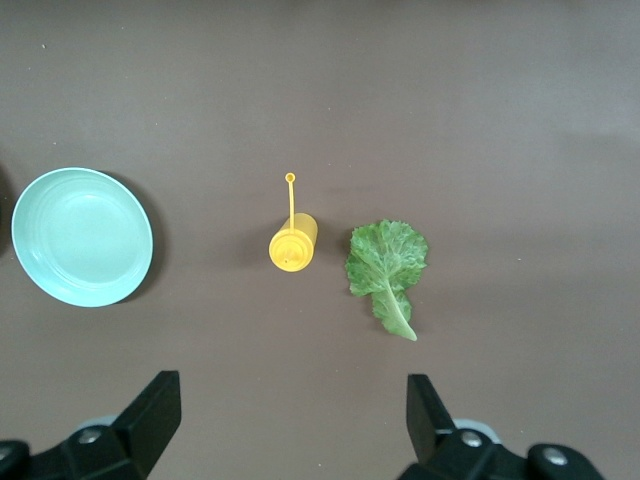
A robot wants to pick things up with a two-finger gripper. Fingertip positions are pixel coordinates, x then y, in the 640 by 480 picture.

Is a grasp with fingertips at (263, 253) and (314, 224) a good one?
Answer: Yes

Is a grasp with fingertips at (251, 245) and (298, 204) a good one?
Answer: No

